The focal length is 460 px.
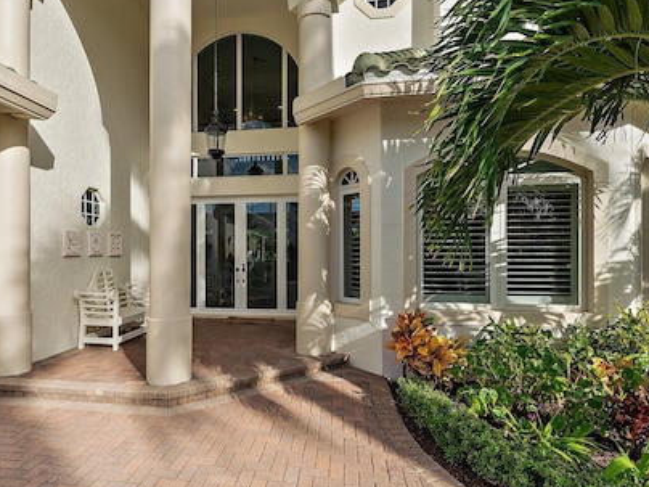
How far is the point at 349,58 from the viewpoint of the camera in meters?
8.94

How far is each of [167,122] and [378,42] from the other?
507 centimetres

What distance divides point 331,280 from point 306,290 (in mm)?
508

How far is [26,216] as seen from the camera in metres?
5.71

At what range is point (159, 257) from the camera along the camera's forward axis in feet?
17.7

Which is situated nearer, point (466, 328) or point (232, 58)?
point (466, 328)

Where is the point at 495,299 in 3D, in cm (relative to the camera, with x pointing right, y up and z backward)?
(235, -79, -686)

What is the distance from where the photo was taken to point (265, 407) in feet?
17.3

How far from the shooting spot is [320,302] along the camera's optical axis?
712 cm

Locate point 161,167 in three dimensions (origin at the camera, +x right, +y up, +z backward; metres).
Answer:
(-1.98, 0.91, -5.39)

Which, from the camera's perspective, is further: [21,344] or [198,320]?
[198,320]

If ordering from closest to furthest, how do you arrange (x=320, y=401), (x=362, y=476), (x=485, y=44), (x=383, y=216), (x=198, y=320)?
(x=485, y=44) < (x=362, y=476) < (x=320, y=401) < (x=383, y=216) < (x=198, y=320)

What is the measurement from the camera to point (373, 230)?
6.70 meters

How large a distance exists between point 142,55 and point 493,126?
871 centimetres

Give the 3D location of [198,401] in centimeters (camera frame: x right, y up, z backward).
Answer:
(-150, -186, -531)

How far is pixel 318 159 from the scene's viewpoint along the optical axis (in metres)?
7.24

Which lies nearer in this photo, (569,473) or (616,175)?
(569,473)

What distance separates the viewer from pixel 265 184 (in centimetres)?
1027

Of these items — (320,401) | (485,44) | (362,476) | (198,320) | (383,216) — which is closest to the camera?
(485,44)

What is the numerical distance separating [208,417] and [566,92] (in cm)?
441

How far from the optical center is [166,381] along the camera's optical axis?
5.34 m

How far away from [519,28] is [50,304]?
6680 mm

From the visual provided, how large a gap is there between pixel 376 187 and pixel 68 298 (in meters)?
5.04
